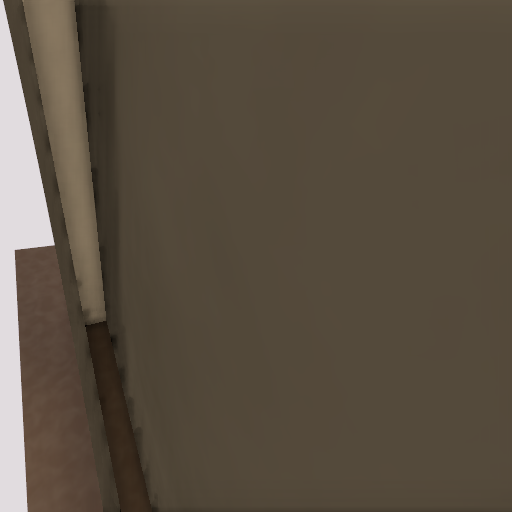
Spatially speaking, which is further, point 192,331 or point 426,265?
point 192,331

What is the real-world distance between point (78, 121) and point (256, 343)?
2.478 ft

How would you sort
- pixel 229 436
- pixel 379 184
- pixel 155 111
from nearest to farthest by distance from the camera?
1. pixel 379 184
2. pixel 229 436
3. pixel 155 111

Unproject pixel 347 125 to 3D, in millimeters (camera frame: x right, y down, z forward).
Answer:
(29, -41, 93)

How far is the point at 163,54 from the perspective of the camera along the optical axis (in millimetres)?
215

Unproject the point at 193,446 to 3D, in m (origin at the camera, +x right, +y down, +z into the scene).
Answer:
(-0.070, 0.213, 0.330)

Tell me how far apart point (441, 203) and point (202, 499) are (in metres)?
0.404

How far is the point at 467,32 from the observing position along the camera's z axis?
0.210 feet

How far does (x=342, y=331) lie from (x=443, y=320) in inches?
1.48

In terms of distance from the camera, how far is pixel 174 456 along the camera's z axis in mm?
439

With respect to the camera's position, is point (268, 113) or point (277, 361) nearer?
point (268, 113)

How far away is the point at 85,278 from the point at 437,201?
117.2 cm

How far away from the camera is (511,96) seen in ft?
0.195

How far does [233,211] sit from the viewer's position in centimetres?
16.5

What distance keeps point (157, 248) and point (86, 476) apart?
1003 millimetres

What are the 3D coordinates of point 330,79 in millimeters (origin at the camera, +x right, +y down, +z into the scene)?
(24, -57, 96)

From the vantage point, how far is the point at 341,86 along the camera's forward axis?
93 mm

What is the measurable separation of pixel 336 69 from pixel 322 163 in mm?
28

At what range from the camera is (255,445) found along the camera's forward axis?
0.625 ft

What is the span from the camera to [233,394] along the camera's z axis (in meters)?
0.208

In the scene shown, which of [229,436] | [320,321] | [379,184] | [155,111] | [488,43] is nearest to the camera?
[488,43]

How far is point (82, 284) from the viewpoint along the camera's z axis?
3.479ft

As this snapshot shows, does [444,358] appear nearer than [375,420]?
Yes
